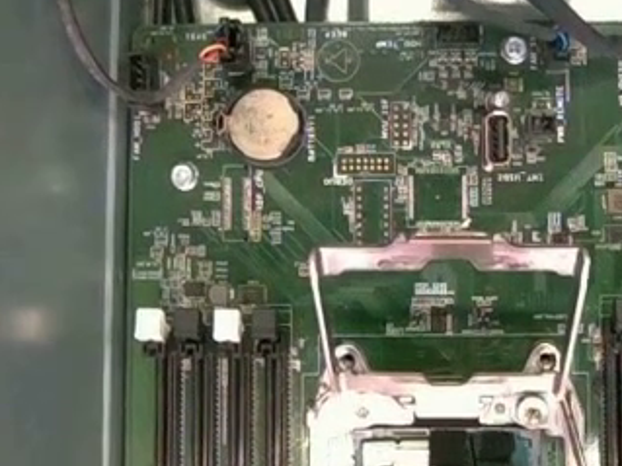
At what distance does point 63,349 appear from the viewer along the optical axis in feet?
0.667

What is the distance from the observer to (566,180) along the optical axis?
0.691 ft

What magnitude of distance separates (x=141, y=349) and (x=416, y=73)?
109mm

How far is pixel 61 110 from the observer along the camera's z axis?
19.8 cm

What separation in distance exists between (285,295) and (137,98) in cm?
6.7

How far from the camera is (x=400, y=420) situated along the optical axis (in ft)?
0.701

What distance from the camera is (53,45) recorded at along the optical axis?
0.192 metres

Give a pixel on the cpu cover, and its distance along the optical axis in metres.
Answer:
(451, 256), 0.215 metres

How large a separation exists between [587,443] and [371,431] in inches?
2.35

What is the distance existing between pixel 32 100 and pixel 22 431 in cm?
7.4

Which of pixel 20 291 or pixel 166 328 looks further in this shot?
pixel 166 328

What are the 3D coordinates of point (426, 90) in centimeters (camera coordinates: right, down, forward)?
(3.3, -4.1, 21.7)

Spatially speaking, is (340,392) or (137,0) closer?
(340,392)

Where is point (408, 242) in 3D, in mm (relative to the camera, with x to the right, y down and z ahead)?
(27, 3, 212)

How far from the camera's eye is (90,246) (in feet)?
0.708

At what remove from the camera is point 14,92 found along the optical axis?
0.578 ft

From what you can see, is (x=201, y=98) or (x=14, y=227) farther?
(x=201, y=98)

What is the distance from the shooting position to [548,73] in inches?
8.30
